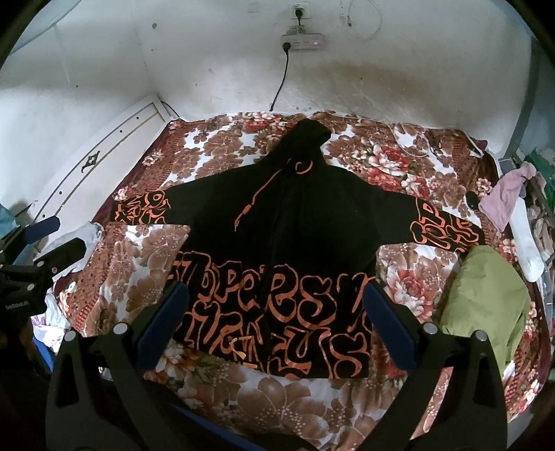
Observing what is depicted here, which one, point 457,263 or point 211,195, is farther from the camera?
point 211,195

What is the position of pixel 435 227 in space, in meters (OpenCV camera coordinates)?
(0.525, 0.012, 0.565)

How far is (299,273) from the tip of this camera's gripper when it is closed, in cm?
40.8

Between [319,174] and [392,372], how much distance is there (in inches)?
25.58

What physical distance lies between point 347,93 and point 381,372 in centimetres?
105.9

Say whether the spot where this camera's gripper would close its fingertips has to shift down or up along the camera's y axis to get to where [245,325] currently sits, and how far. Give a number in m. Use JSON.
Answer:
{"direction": "down", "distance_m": 0.201}

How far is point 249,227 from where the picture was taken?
643mm

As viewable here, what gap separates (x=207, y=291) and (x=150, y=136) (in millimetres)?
1099

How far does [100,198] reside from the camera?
809 mm

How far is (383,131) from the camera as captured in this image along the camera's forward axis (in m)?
0.816

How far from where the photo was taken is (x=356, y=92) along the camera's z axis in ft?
2.638

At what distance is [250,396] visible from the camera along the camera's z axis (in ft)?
1.126

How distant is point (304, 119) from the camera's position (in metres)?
0.886

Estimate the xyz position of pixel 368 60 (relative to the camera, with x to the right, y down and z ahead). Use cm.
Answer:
(39.3, -70.4, 65.5)

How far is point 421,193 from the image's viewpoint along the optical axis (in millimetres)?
665

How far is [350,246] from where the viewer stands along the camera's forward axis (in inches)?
21.75

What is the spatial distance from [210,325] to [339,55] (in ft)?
3.574

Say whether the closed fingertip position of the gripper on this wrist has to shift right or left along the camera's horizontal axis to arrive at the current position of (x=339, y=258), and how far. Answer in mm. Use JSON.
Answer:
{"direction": "right", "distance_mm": 159}

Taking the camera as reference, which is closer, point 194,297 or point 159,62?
point 194,297

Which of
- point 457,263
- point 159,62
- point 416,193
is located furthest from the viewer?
point 159,62

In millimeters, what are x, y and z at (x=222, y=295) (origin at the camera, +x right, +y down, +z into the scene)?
(-142, 181, 505)

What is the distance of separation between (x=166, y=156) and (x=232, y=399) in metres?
1.100

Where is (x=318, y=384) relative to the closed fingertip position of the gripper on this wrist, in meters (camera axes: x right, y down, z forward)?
(0.086, 0.306, 0.221)

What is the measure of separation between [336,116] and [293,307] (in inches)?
33.85

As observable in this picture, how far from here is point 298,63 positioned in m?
0.769

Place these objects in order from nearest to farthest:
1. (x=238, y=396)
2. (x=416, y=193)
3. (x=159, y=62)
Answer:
(x=238, y=396) → (x=416, y=193) → (x=159, y=62)

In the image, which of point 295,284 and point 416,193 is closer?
point 295,284
